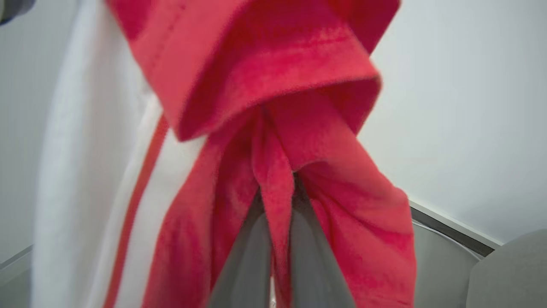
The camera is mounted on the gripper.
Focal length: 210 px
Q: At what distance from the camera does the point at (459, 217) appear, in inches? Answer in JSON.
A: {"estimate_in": 19.8}
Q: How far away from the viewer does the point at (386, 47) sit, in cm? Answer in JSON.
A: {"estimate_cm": 46.4}
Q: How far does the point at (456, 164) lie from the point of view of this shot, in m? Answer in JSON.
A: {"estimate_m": 0.463}
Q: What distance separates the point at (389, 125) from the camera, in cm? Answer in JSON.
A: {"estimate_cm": 53.1}
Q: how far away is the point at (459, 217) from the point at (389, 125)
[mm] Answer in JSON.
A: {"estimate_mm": 282}
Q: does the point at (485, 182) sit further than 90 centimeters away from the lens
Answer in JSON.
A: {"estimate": false}
